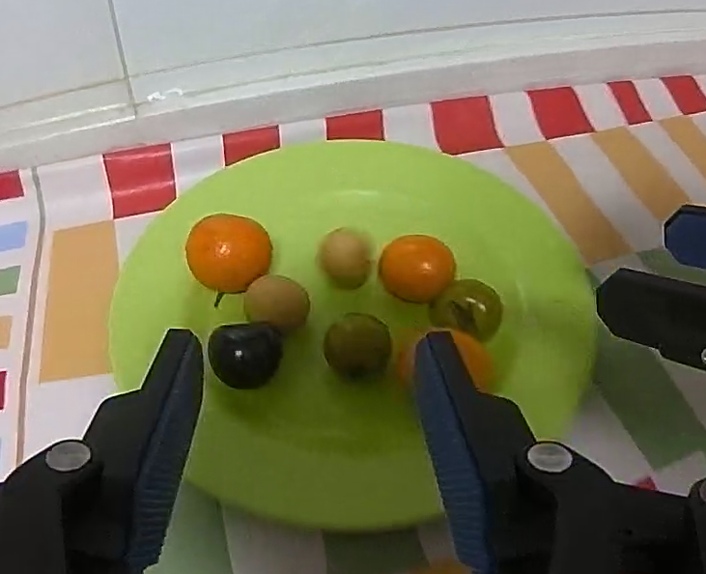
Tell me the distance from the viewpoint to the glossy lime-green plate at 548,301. Its depth is about 26.5 centimetres.
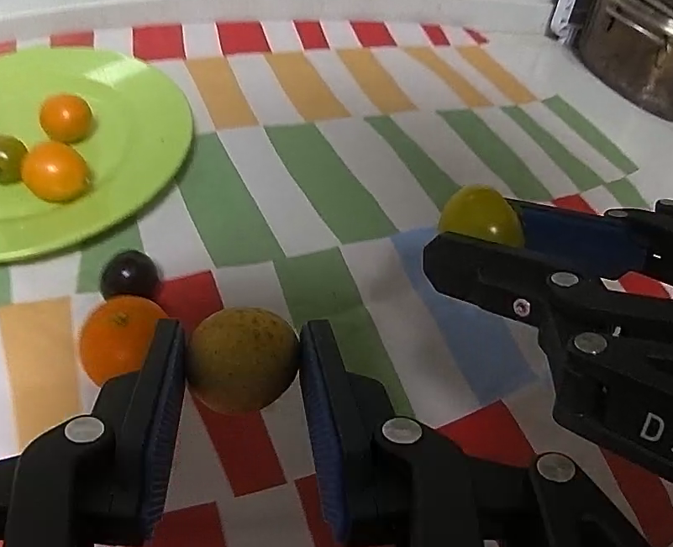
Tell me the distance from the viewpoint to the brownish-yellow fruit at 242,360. Its depth is about 10.8 centimetres.
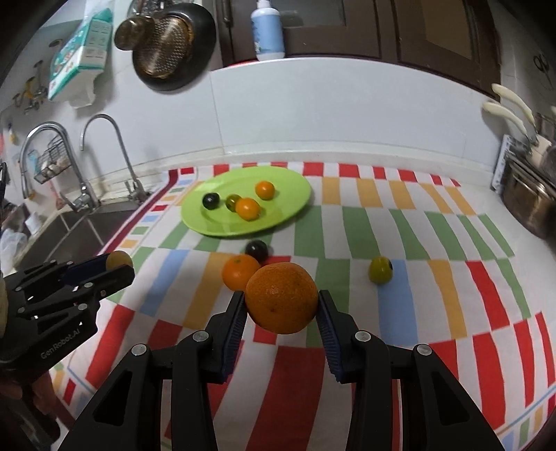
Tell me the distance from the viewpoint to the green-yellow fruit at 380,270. Its depth is about 19.7 centimetres.
